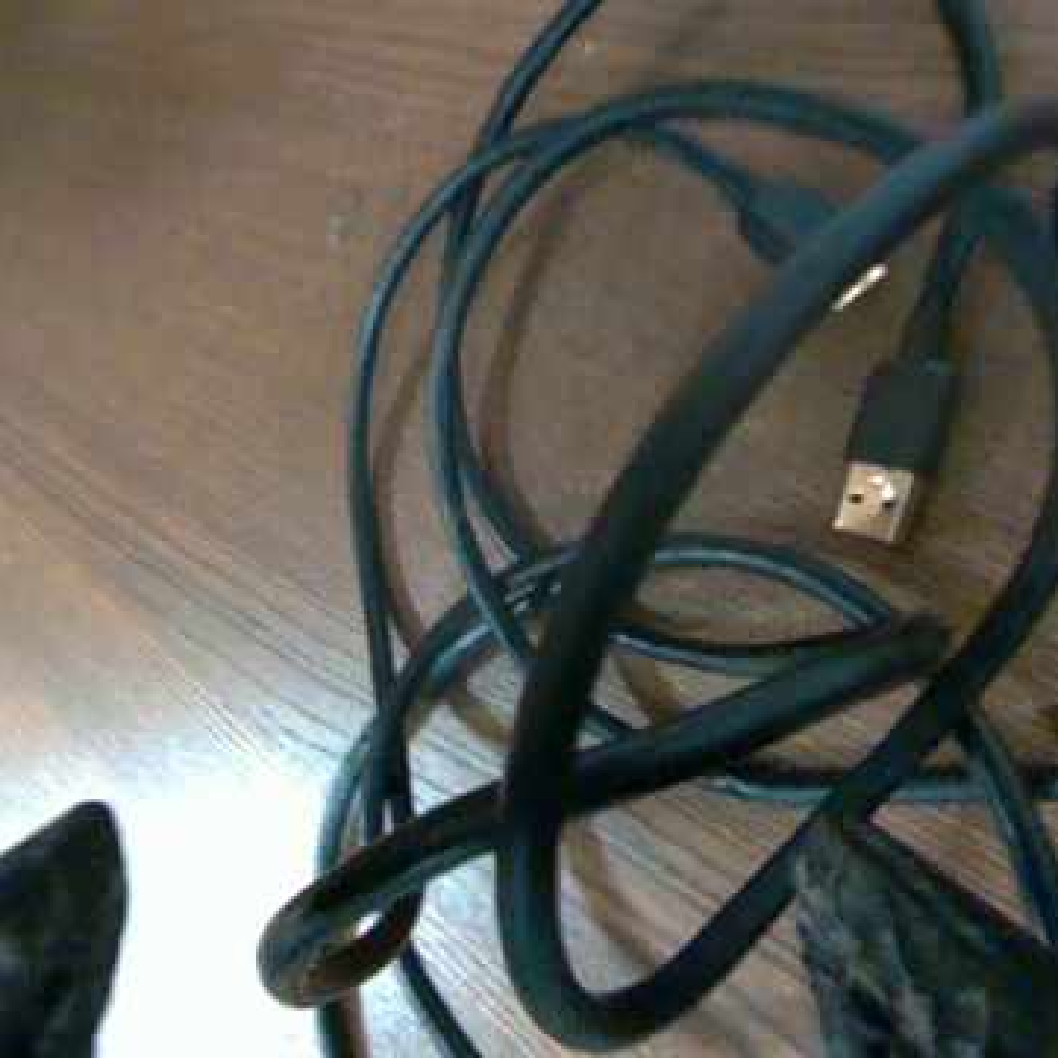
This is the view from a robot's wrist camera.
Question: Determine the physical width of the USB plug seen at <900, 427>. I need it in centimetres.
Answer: about 1.5 centimetres

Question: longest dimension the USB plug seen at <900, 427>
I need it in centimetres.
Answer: about 3.2 centimetres

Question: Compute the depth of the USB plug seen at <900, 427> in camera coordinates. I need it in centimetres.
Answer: about 16.7 centimetres

